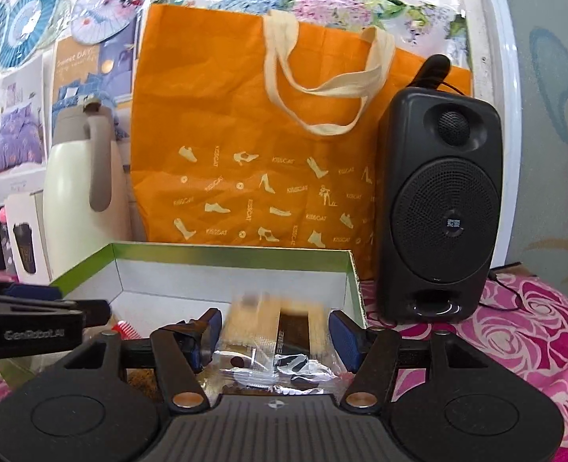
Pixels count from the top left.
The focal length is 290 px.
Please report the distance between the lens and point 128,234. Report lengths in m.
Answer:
About 0.364 m.
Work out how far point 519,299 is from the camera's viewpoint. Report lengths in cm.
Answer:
About 29.9 cm.
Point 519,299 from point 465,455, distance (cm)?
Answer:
About 39.5 cm.
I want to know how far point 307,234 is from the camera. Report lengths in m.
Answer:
About 0.346 m.
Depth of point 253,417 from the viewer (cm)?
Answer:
About 5.0 cm.
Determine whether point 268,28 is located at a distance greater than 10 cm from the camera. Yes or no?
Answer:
Yes.
